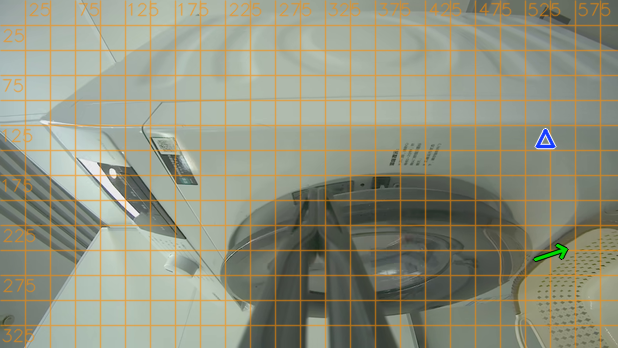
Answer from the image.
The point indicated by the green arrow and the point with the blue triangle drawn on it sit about 24.7 centimeters from each other.
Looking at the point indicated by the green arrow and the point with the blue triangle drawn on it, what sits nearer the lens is the point with the blue triangle drawn on it.
